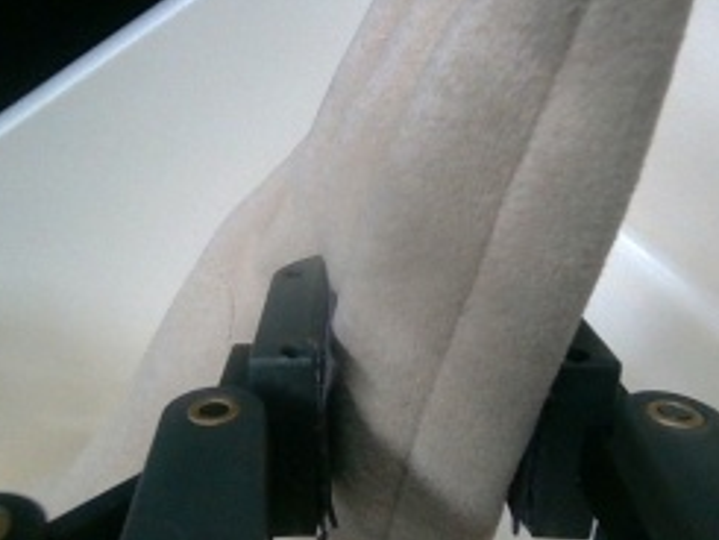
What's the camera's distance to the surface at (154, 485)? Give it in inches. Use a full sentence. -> Along the camera's viewing axis, the surface at (154, 485) is 2.3 inches out.
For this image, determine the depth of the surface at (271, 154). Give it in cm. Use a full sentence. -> The surface at (271, 154) lies at roughly 22.9 centimetres from the camera.
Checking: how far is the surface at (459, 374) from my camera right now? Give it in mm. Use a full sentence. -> The surface at (459, 374) sits 75 millimetres from the camera.
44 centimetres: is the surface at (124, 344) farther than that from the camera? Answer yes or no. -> no
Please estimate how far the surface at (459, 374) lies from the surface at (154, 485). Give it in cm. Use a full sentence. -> The vector from the surface at (459, 374) to the surface at (154, 485) has a length of 3.6 centimetres.
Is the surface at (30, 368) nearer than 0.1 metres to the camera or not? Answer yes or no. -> no
